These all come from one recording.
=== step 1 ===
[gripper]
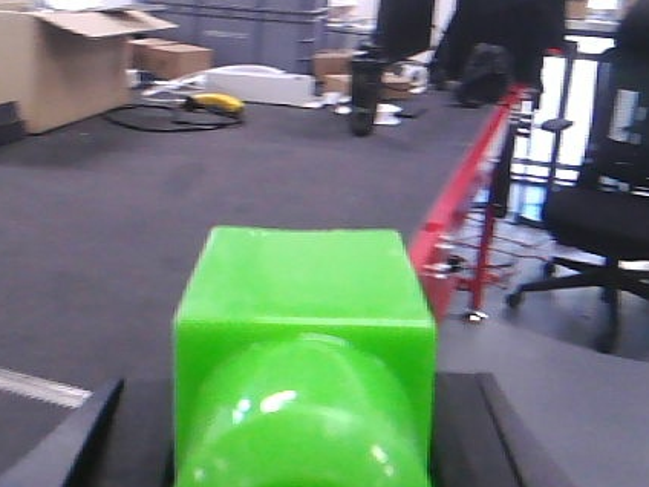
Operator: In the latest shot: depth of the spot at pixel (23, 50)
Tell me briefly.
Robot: Close to 1.46 meters.
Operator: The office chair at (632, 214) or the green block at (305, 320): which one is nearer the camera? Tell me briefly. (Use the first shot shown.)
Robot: The green block sits closer.
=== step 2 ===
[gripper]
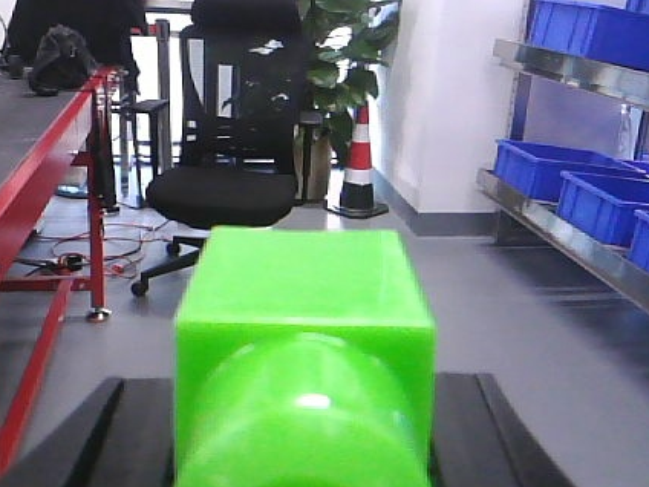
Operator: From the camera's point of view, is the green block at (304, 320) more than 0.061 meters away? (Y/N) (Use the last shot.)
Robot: Y
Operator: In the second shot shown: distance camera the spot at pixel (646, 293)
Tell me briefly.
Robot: Close to 2.07 meters.
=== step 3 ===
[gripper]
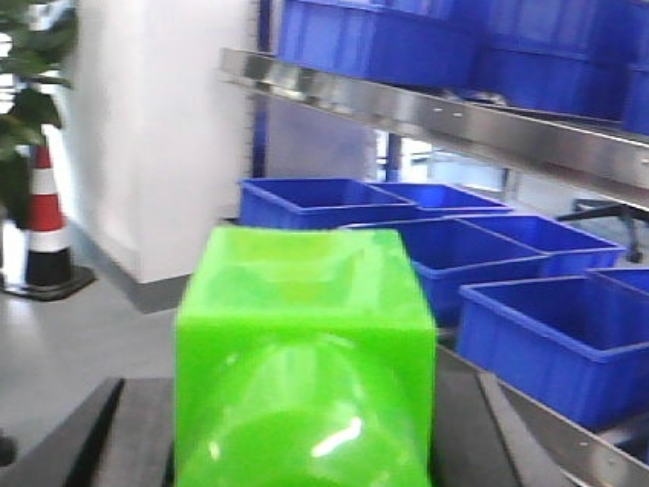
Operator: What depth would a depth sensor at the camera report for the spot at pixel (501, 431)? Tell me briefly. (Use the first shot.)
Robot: About 0.11 meters from the camera.
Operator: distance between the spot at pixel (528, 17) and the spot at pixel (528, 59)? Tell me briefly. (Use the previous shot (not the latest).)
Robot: 0.28 meters or so.
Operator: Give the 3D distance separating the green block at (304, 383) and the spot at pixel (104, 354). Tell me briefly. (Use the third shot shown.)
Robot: ~2.23 meters
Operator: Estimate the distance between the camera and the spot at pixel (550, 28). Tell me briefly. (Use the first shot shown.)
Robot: 2.59 meters.
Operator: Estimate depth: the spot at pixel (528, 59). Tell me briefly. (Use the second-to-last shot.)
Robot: Maybe 2.69 meters.
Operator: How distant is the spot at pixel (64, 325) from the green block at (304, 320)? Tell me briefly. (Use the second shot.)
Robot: Roughly 2.41 meters in a straight line.
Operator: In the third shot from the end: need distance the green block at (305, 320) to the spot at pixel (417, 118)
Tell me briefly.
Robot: Roughly 1.93 meters.
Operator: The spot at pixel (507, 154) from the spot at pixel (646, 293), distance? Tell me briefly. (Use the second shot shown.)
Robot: Estimated: 0.96 meters.
